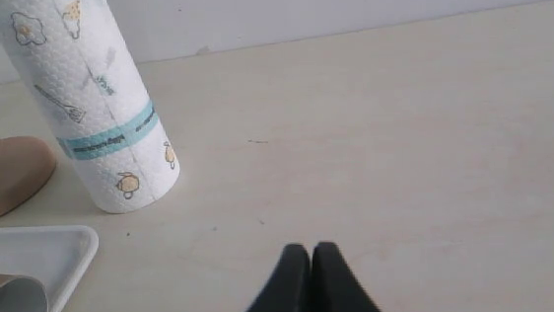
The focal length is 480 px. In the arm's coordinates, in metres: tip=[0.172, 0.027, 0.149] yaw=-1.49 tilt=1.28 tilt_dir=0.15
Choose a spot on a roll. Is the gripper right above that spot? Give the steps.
Roll: at (90, 91)
Spot straight below the gripper: below the picture
Offset right in the picture ≈ -0.183 m
Offset up in the picture ≈ 0.247 m
Picture right, in the arm's axes = (cos(yaw), sin(yaw)) = (cos(-1.49), sin(-1.49)) = (0.081, -0.997)
Picture up, in the arm's axes = (-sin(yaw), cos(yaw)) = (0.997, 0.081)
Move = offset right * picture right + offset up * picture up = -0.183 * (0.081, -0.997) + 0.247 * (0.997, 0.081) = (0.231, 0.202) m
Target = tip + move = (0.172, 0.027) + (0.231, 0.202) = (0.403, 0.229) m
Distance to move = sqrt(0.231^2 + 0.202^2) = 0.307 m
Lined up (within 0.02 m)? 0.307 >= 0.02, so no
